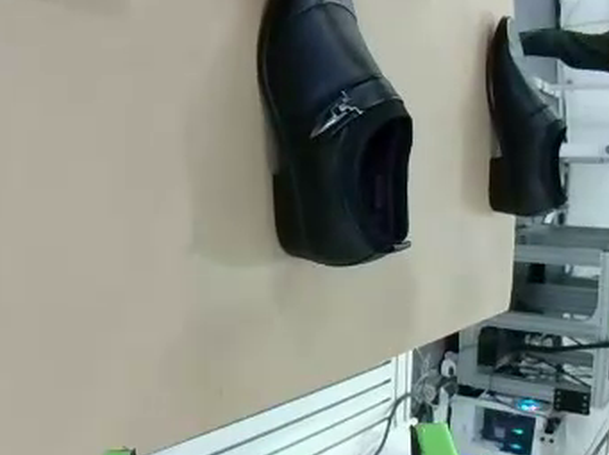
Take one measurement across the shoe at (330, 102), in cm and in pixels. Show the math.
True size ≈ 10.5 cm
Edges: (266, 110), (397, 94)
Apparent size = √((397 - 266)² + (110 - 94)²) = 132 px
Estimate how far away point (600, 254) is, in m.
2.196
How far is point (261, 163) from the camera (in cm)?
51.2
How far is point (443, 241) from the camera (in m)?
0.753
